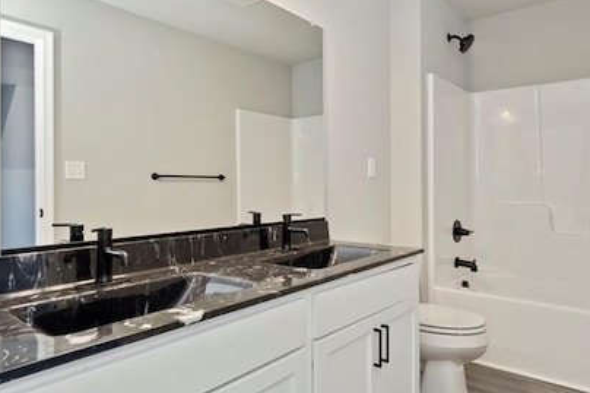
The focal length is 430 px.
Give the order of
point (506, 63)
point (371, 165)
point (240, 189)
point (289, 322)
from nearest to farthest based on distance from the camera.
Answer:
point (289, 322), point (240, 189), point (371, 165), point (506, 63)

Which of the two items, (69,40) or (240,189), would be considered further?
(240,189)

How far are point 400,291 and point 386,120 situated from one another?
1.25 m

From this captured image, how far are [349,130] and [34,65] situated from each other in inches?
59.6

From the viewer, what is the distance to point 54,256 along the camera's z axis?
1.33 metres

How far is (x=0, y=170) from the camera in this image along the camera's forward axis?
1234mm

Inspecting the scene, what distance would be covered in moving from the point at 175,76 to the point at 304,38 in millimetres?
753

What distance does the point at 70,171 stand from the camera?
1.42 meters

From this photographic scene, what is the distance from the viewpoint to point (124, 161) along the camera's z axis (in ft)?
5.04

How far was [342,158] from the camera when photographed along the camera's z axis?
7.70 ft

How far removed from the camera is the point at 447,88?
2876mm

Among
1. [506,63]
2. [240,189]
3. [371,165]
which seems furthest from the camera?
[506,63]

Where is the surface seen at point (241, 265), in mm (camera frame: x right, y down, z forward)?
(-189, 251, 1634)

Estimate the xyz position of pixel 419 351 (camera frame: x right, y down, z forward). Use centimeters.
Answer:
(63, 77, 215)

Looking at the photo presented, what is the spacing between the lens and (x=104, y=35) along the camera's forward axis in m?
1.48

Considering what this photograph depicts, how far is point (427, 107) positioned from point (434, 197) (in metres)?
0.58

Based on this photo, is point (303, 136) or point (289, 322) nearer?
point (289, 322)

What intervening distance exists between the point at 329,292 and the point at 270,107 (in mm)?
981

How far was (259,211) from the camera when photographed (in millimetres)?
1996

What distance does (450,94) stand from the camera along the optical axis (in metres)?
2.91

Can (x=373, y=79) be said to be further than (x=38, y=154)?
Yes

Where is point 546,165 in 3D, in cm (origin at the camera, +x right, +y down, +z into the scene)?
(184, -22, 299)

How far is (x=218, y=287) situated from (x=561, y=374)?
2.11 meters
